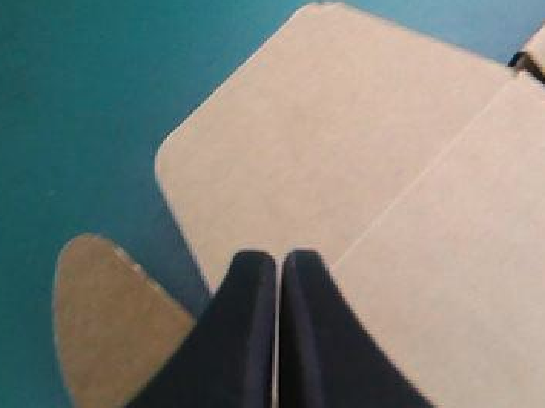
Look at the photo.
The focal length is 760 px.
Given point column 109, row 227 and point column 191, row 365, the farther one from the lens is point column 109, row 227.
From the viewpoint of this photo, point column 161, row 270 is 43 cm away.
Seen from the camera, point column 23, row 52 lies at a depth of 47 cm.
In the real scene, point column 5, row 342 and point column 45, row 398 are separated by 4 cm, point to point.
Measured from the camera, point column 244, row 26 is 47 cm away.
The z-distance from the camera to point column 45, row 398 is 42 cm.
